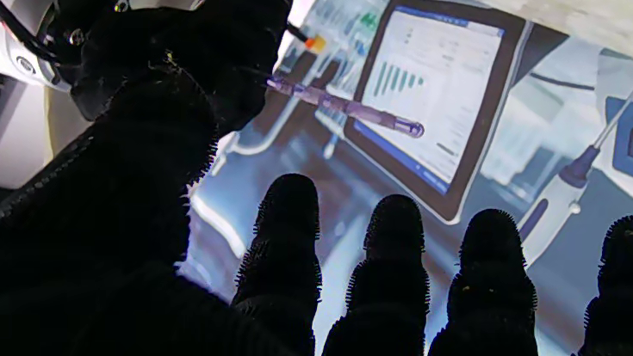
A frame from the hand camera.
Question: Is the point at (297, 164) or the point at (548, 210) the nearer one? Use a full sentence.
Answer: Between the point at (297, 164) and the point at (548, 210), the lens is nearest to the point at (548, 210).

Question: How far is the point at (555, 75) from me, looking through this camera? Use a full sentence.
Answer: The point at (555, 75) sits 70.2cm from the camera.

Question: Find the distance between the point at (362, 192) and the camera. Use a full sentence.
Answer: The estimated depth of the point at (362, 192) from the camera is 94.8cm.

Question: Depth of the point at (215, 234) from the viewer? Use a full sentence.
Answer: Along the camera's viewing axis, the point at (215, 234) is 128.5cm out.

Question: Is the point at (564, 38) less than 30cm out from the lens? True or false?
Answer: False.

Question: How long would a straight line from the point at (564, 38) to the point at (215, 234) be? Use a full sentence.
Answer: As the crow flies, the point at (564, 38) to the point at (215, 234) is 95.1cm.

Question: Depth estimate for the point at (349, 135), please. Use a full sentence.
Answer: The camera sees the point at (349, 135) at a depth of 102.9cm.

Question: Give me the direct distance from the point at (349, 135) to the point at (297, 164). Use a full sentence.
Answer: The vector from the point at (349, 135) to the point at (297, 164) has a length of 16.7cm.

